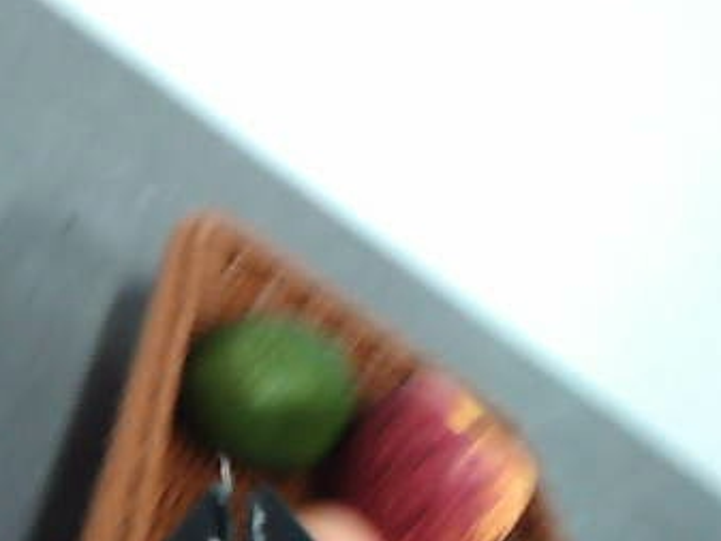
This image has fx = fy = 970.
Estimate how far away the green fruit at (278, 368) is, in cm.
37.3
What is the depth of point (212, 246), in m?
0.404
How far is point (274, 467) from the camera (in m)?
0.376
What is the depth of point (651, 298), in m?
0.799
